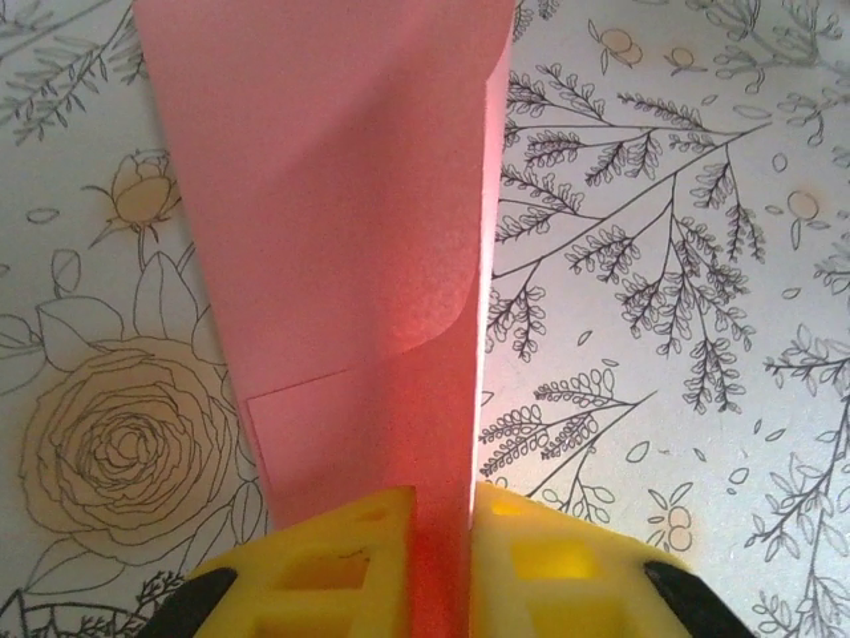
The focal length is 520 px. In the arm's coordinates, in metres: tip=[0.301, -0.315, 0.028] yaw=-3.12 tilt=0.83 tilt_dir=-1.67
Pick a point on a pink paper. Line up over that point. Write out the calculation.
Pink paper: pixel (334, 200)
Where the gripper would land: (438, 509)
Gap right in the picture ≈ -0.023 m
Gap up in the picture ≈ 0.067 m
Picture right, in the arm's axes = (cos(yaw), sin(yaw)) = (cos(-3.12), sin(-3.12)) = (-1.000, -0.022)
Picture up, in the arm's axes = (-sin(yaw), cos(yaw)) = (0.022, -1.000)
Move = gap right * picture right + gap up * picture up = -0.023 * (-1.000, -0.022) + 0.067 * (0.022, -1.000) = (0.024, -0.066) m
New position = tip + move = (0.301, -0.315) + (0.024, -0.066) = (0.325, -0.381) m
Length of the move = sqrt(0.024^2 + (-0.066)^2) = 0.070 m
Lined up before the move (within 0.02 m)? 0.070 >= 0.02, so no
